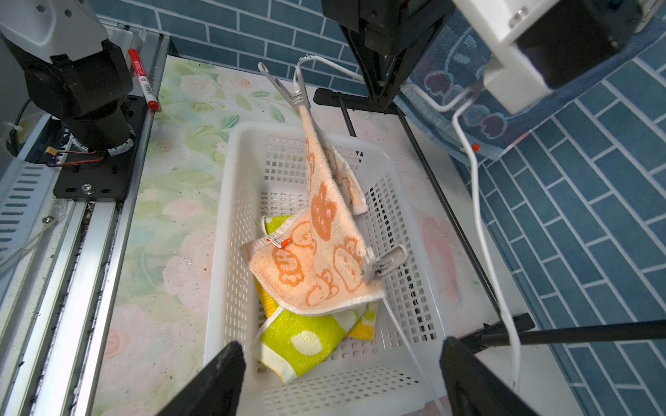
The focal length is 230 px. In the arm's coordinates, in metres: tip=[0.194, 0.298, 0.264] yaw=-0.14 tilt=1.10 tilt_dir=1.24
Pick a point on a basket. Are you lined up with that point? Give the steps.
Basket: at (366, 380)
Where the gripper would land if lowered straight down: (264, 374)
Offset right in the picture ≈ 0.115 m
Offset up in the picture ≈ -0.004 m
Picture right, in the arm's axes = (cos(yaw), sin(yaw)) = (cos(-0.14), sin(-0.14)) = (0.990, -0.140)
Picture up, in the arm's axes = (-sin(yaw), cos(yaw)) = (0.140, 0.990)
Move = offset right * picture right + offset up * picture up = 0.115 * (0.990, -0.140) + (-0.004) * (0.140, 0.990) = (0.113, -0.020) m
Goal = tip + move = (0.194, 0.298) + (0.113, -0.020) = (0.307, 0.278) m
Length of the move = sqrt(0.113^2 + (-0.020)^2) = 0.115 m
Lined up (within 0.02 m)? 0.115 >= 0.02, so no
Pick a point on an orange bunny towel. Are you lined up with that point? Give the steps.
Orange bunny towel: at (310, 273)
Where the gripper would land if lowered straight down: (264, 374)
Offset right in the picture ≈ 0.034 m
Offset up in the picture ≈ 0.104 m
Picture right, in the arm's axes = (cos(yaw), sin(yaw)) = (cos(-0.14), sin(-0.14)) = (0.990, -0.140)
Picture up, in the arm's axes = (-sin(yaw), cos(yaw)) = (0.140, 0.990)
Move = offset right * picture right + offset up * picture up = 0.034 * (0.990, -0.140) + 0.104 * (0.140, 0.990) = (0.048, 0.098) m
Goal = tip + move = (0.194, 0.298) + (0.048, 0.098) = (0.242, 0.396) m
Length of the move = sqrt(0.048^2 + 0.098^2) = 0.109 m
Lined up (within 0.02 m)? 0.109 >= 0.02, so no
